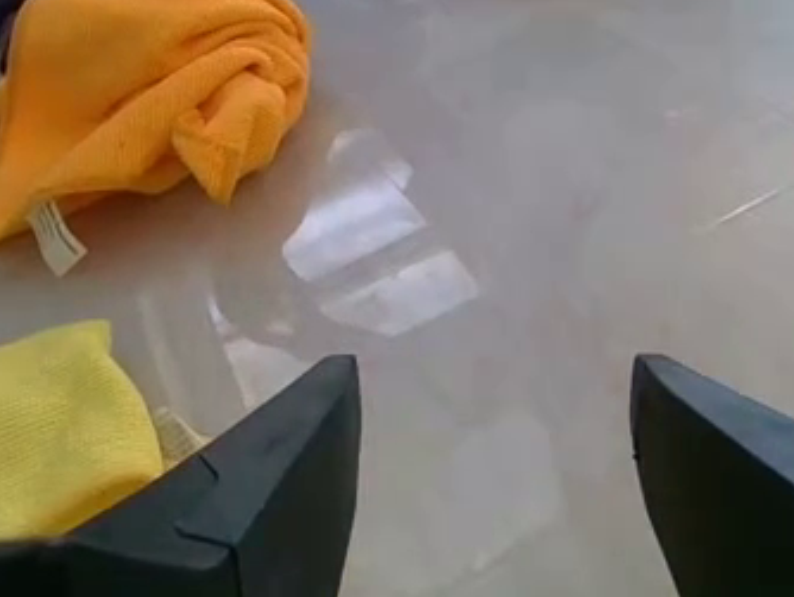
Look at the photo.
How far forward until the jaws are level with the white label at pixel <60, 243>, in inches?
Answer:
8.3
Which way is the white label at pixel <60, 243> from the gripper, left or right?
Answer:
left
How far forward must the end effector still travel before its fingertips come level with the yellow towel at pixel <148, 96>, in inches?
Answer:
9.6
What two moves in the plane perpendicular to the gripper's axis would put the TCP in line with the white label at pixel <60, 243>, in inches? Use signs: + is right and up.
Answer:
(-6.6, -2.1)
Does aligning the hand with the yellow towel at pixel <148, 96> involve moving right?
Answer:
No
